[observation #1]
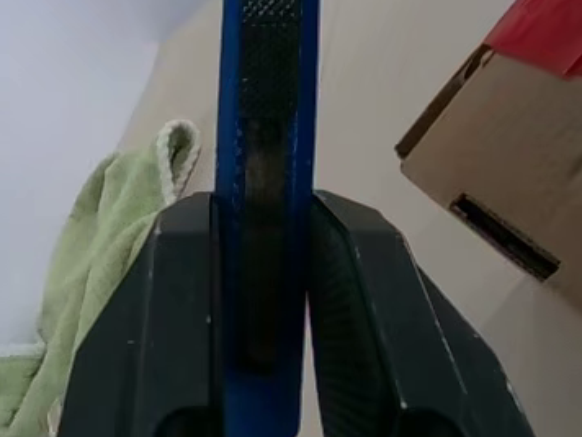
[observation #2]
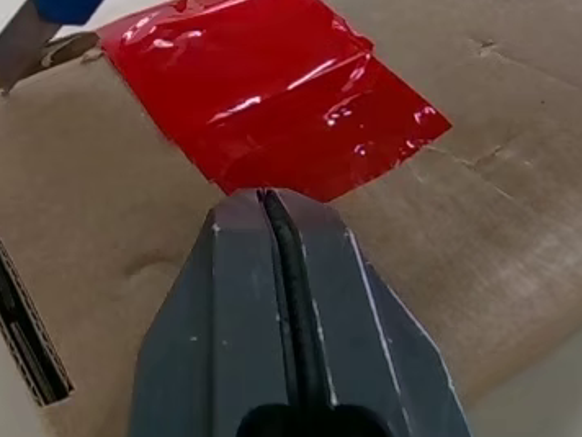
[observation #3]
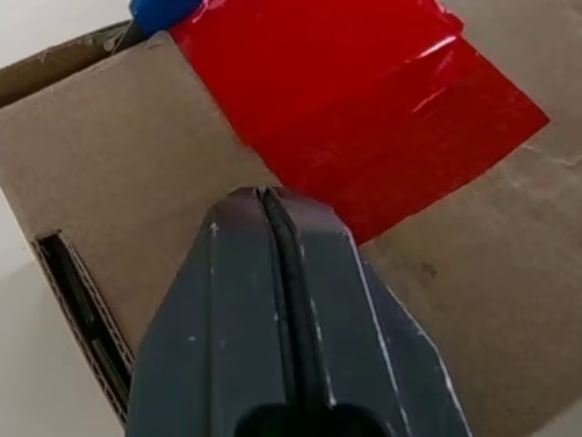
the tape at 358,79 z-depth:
11.6 centimetres
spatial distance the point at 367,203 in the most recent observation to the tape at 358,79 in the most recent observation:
2.4 centimetres
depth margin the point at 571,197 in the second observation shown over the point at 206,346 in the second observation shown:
5.6 centimetres
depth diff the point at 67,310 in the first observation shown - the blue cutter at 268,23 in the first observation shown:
36.6 centimetres
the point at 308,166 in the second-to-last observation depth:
11.5 centimetres
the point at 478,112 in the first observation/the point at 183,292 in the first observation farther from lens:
the point at 478,112 in the first observation
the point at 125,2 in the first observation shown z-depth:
76.7 centimetres
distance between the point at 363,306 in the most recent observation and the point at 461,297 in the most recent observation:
3.9 centimetres
